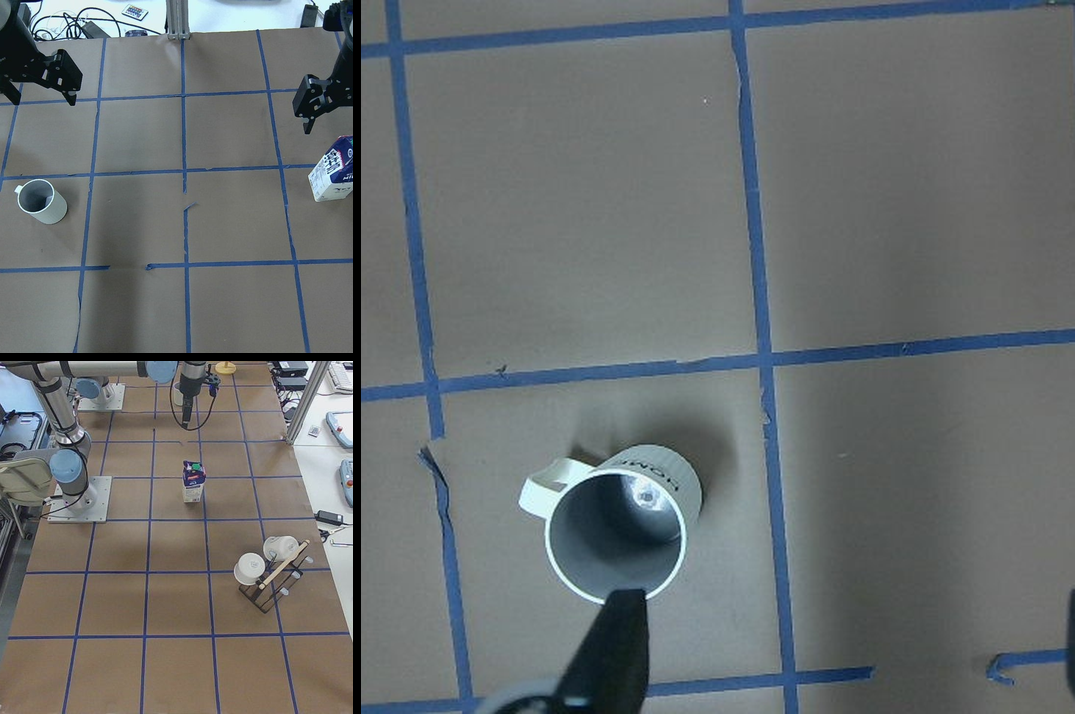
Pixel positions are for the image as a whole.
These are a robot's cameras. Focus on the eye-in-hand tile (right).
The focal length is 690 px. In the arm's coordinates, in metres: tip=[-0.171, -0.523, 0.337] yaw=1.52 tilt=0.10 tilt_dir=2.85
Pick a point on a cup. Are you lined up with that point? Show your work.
Cup: pixel (616, 522)
Where the gripper would land: (810, 431)
Error right in the picture ~ -0.141 m
Error up in the picture ~ -0.062 m
Picture right, in the arm's axes = (cos(yaw), sin(yaw)) = (cos(1.52), sin(1.52)) = (0.051, 0.999)
Picture up, in the arm's axes = (-sin(yaw), cos(yaw)) = (-0.999, 0.051)
Move = error right * picture right + error up * picture up = -0.141 * (0.051, 0.999) + (-0.062) * (-0.999, 0.051) = (0.055, -0.144) m
New position = tip + move = (-0.171, -0.523) + (0.055, -0.144) = (-0.116, -0.667) m
Distance to move = sqrt(0.055**2 + (-0.144)**2) = 0.154 m
Lined up (within 0.02 m)? 0.154 >= 0.02, so no
